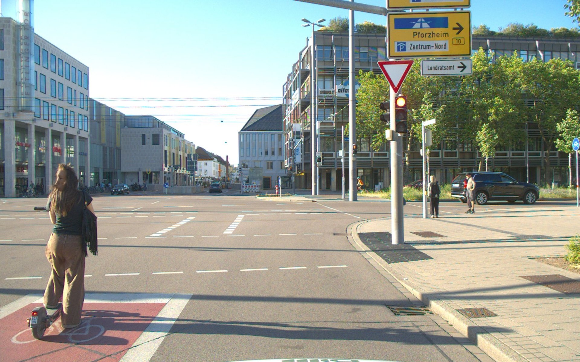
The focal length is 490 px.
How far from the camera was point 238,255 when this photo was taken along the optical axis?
959 centimetres

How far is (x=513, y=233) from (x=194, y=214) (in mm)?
12553

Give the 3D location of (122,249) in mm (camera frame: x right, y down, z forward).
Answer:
(-3623, 1439, 10281)

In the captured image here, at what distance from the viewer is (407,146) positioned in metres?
67.2

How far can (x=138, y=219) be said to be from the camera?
18321mm

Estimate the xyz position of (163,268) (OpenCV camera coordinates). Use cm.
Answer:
(-220, 145, 818)

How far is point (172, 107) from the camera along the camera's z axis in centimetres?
3642

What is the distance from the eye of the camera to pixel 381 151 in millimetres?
66750

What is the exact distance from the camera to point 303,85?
241ft

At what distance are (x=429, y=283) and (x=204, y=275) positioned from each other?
135 inches

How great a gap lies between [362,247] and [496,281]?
14.2 ft

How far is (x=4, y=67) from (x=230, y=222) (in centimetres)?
5638

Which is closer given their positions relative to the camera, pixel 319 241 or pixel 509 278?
pixel 509 278

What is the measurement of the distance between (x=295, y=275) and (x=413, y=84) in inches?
2055

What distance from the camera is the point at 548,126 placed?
58.6 meters

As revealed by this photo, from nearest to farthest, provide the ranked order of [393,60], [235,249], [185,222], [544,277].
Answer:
[544,277] < [235,249] < [393,60] < [185,222]

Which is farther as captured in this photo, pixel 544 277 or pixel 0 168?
pixel 0 168

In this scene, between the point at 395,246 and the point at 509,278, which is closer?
the point at 509,278

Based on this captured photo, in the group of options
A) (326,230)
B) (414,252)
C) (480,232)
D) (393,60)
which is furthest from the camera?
(326,230)

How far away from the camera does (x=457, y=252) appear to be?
31.5 feet

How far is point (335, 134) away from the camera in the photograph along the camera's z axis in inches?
2592

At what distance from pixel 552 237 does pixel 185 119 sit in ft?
95.8

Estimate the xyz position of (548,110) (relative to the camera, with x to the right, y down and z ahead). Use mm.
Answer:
(29750, -7600, 57175)
